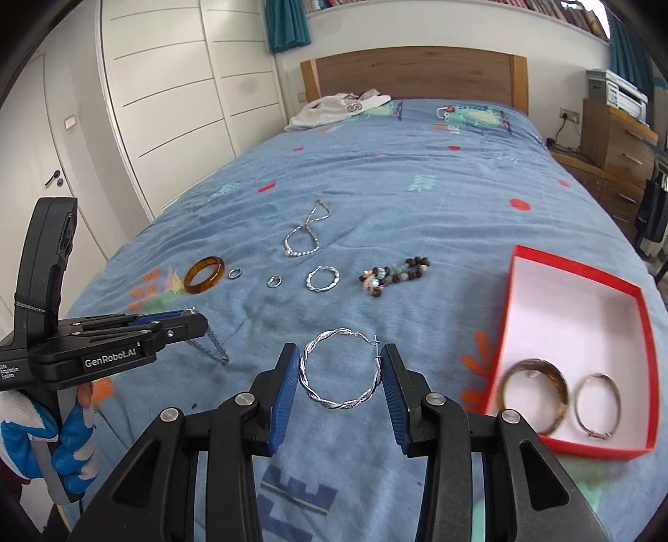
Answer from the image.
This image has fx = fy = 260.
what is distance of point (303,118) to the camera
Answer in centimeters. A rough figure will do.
129

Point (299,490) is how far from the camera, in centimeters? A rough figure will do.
15

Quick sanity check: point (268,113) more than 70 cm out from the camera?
Yes

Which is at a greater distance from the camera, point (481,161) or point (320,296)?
point (481,161)

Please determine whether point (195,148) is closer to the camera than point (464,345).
No

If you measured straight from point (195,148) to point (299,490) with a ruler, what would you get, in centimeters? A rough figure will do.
154

